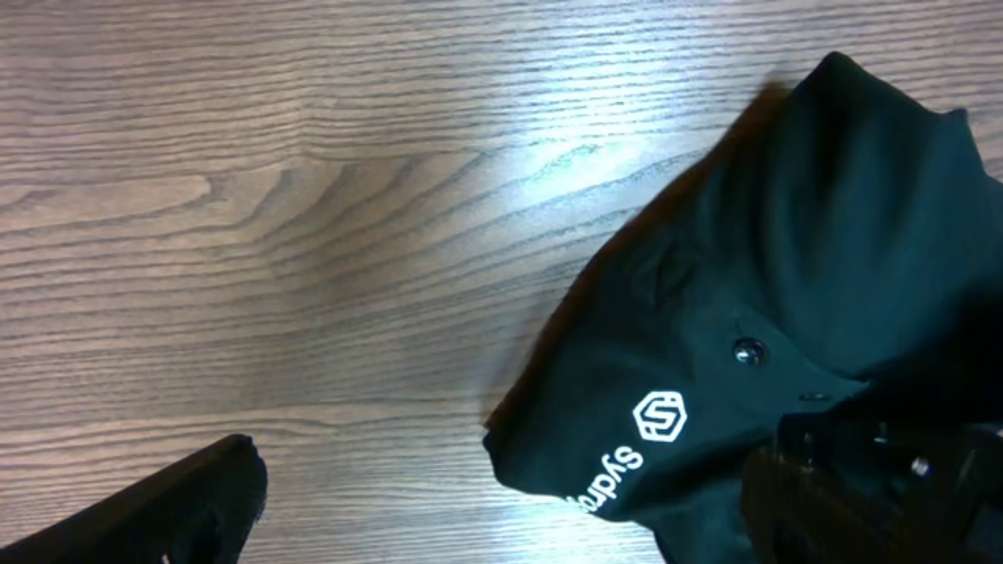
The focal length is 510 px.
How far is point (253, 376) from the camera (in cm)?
26.4
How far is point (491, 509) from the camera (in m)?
0.28
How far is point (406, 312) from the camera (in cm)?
25.9
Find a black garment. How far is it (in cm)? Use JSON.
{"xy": [812, 268], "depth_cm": 21.8}
